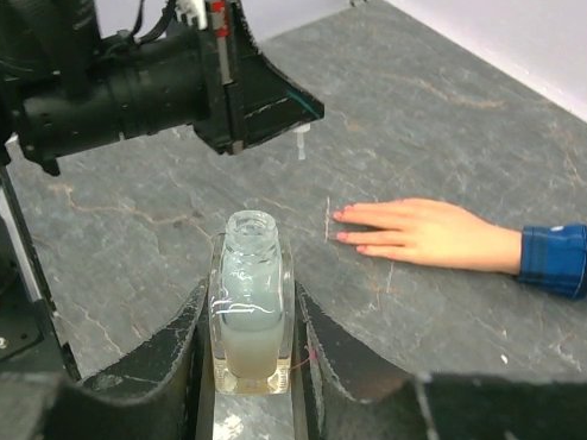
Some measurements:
**Compared to the surface at (410, 286), how much farther from the lens is the surface at (537, 161)? Use mm. A rough figure will do.**
~113 mm

**I want to know how far the surface at (410, 300) is from the surface at (90, 95). Use mm. A rough figure will do.**
~362 mm

**Taking the surface at (90, 95) as the reference, how far behind it is the surface at (14, 350) in depth? Use mm. A rough figure will do.**
~179 mm

**In this image, which is closer: the surface at (213, 89) or the surface at (168, 263)?**
the surface at (213, 89)

